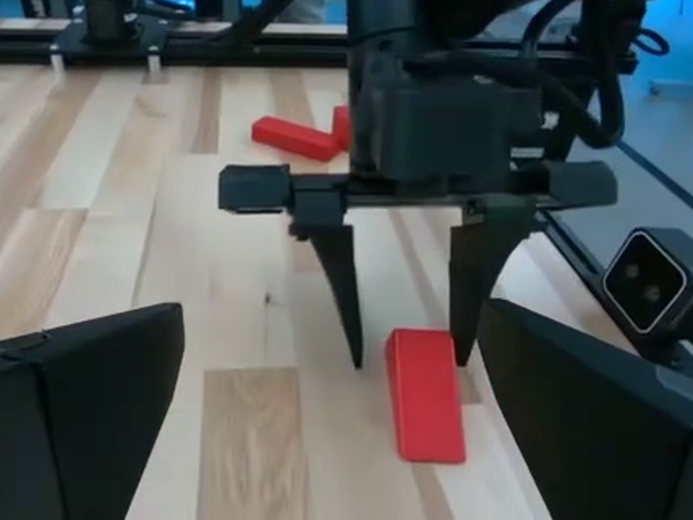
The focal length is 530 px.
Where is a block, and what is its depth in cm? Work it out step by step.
Position in the image: (418, 349)
Endpoints: (417, 328), (433, 462)
Size in the image = √((433 - 417)² + (462 - 328)²) = 135 px
True size ≈ 6.0 cm
Distance from the camera = focal length · true size / size in the image = 530 · 6.0 / 135 = 23.6 cm
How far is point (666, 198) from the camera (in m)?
2.11
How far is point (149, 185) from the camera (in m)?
0.40
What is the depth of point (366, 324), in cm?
29.1
